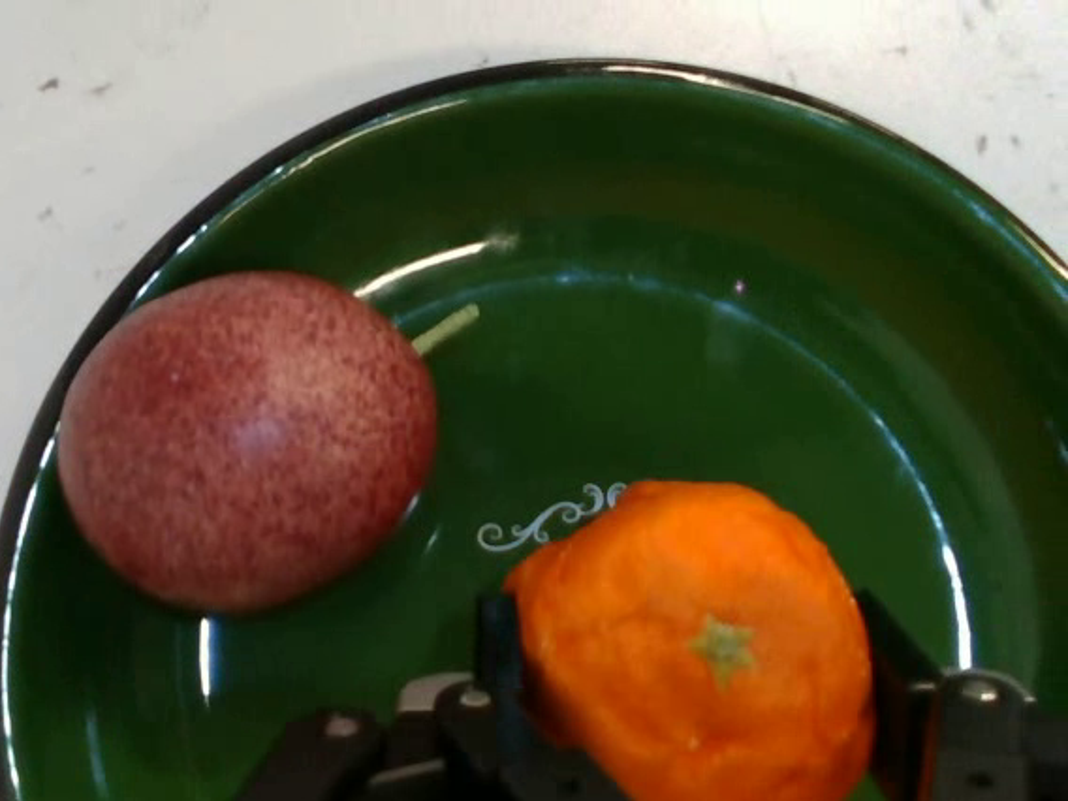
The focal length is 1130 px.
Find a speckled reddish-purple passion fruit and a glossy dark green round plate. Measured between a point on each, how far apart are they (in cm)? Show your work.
Speckled reddish-purple passion fruit: pixel (247, 439), depth ≈ 18.6 cm
Glossy dark green round plate: pixel (749, 245), depth ≈ 25.0 cm
Gap across the image ≈ 10.7 cm
Depth gap = 25.0 - 18.6 = 6.4 cm
Total distance = √(gap across the image² + depth gap²) = √(10.7² + 6.4²) = 12.5 cm
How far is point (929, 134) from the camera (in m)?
0.261
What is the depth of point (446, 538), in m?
0.242
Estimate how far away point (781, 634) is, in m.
0.156
